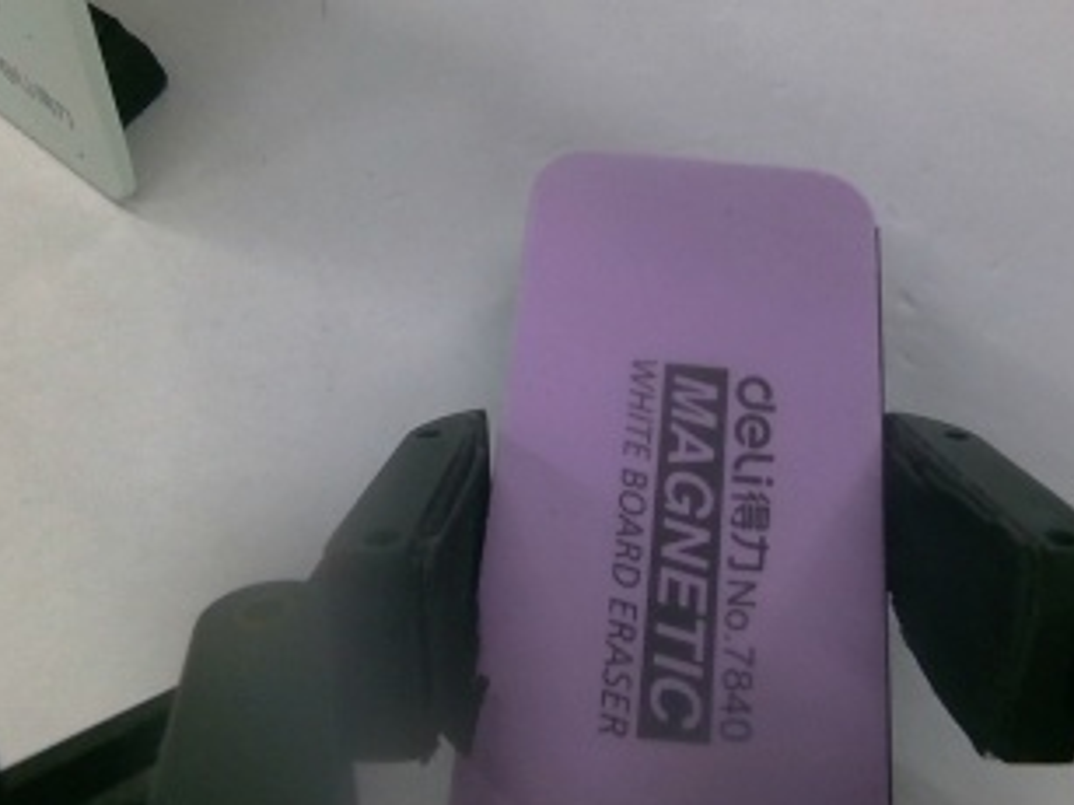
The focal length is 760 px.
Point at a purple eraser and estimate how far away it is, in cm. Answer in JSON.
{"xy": [683, 712], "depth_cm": 7.5}
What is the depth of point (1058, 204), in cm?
14.3
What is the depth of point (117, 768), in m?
0.06
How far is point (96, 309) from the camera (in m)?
0.13
